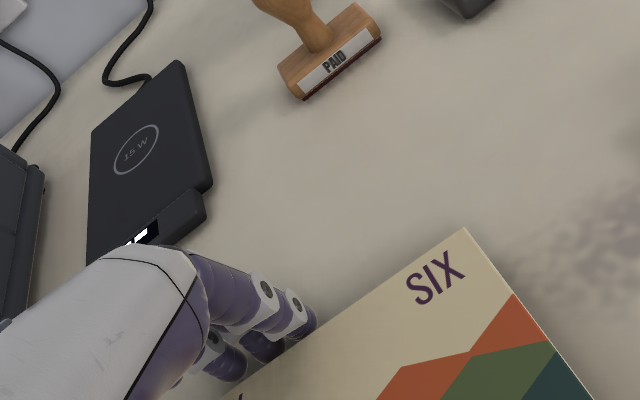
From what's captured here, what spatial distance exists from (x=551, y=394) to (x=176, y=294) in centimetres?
9.9

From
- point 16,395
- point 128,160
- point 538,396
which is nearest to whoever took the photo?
point 16,395

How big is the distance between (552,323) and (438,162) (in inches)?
3.52

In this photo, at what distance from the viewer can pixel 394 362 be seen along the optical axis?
0.176m

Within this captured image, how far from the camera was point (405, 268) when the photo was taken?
19.4 cm

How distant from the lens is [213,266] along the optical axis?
0.154m

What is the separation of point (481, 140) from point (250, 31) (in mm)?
250

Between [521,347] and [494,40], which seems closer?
[521,347]

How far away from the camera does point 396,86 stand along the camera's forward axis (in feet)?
0.953

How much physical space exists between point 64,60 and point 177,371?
1.988 ft

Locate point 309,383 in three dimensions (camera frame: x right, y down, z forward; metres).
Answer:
(-0.004, 0.062, 0.190)

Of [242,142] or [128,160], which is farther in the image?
[128,160]

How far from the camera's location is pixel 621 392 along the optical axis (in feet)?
0.517

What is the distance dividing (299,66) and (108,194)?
0.164m

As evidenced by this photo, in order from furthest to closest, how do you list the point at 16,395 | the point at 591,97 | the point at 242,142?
the point at 242,142 → the point at 591,97 → the point at 16,395

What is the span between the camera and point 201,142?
0.364 m

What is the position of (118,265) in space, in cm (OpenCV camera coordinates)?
(-4.4, 1.4, 12.2)

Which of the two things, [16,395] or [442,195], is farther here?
[442,195]

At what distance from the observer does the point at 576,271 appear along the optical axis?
0.184 meters

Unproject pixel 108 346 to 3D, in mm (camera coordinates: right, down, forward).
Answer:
(-36, 25, 96)

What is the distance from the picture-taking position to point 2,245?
0.391 meters

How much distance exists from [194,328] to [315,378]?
3.13 inches

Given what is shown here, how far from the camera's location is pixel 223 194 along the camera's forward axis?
1.071ft
